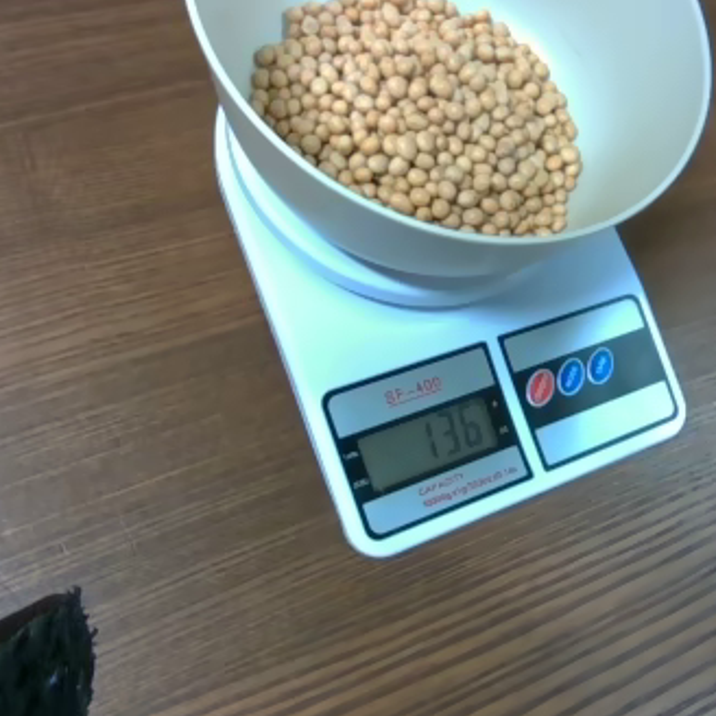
What would it take, sideways and vertically, for the arm to point at the white bowl seen at column 621, row 46? I need it in millimetres. Leave out the unit. Positive means right and up.
69, 71
Figure out whether the white scale seen at column 485, row 385 lies left or right of the hand.
right
does the display seen at column 407, row 450 fall within 81mm of gripper tips
No
How far is the white bowl seen at column 621, row 46 in front of your fingers, counting only the direction they point? I need it in millimetres. Leave out the unit.
222
